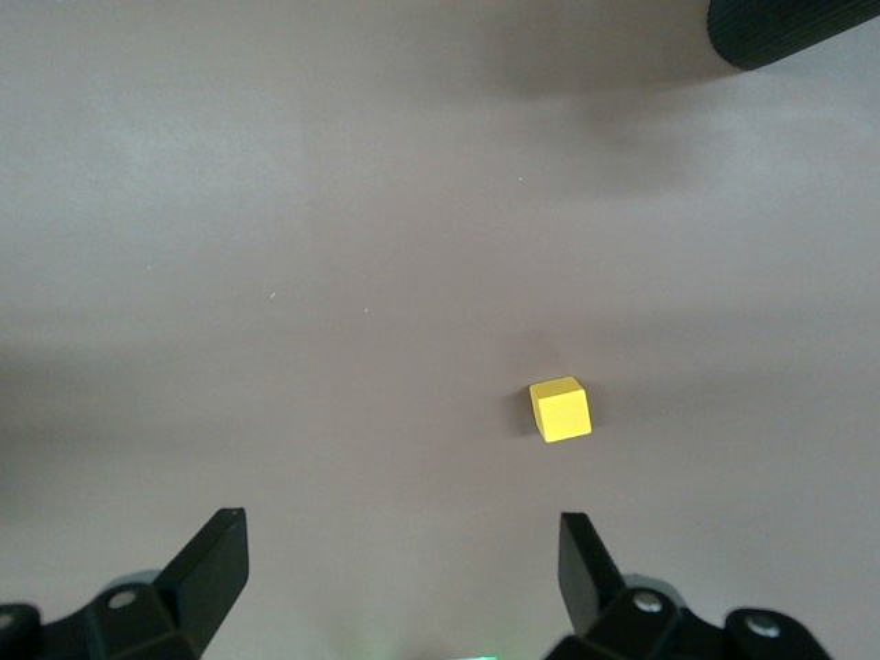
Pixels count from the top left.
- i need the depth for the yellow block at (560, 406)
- approximately 54.6 centimeters
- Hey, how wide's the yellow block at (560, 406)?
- approximately 5.5 centimeters
